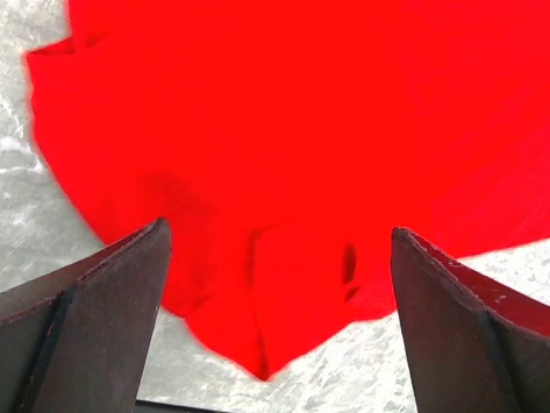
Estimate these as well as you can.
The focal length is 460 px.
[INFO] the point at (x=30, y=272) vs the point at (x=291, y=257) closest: The point at (x=30, y=272)
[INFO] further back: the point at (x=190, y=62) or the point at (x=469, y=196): The point at (x=469, y=196)
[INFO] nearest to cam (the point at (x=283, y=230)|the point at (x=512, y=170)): The point at (x=283, y=230)
